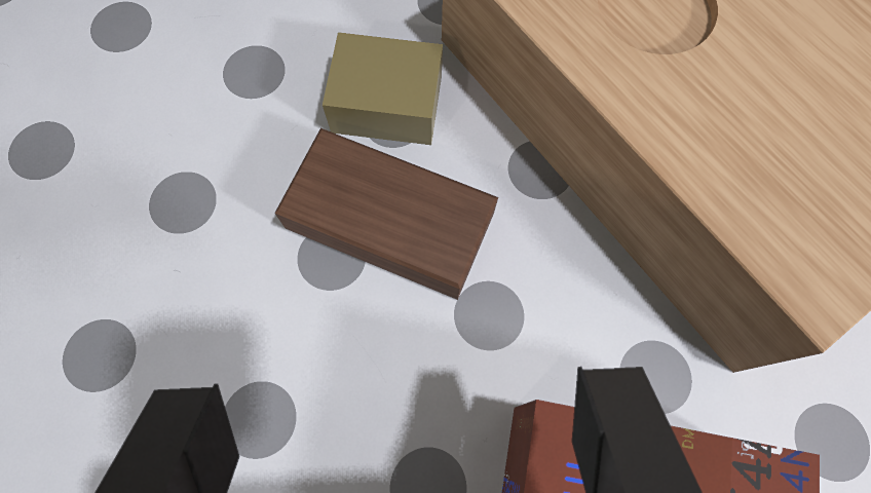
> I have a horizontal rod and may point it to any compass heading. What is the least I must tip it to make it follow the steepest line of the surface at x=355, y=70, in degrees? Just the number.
0
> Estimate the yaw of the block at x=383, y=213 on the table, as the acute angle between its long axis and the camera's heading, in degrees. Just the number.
69
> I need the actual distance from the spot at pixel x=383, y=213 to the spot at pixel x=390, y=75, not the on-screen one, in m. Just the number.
0.05
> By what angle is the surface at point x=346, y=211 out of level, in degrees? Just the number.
0
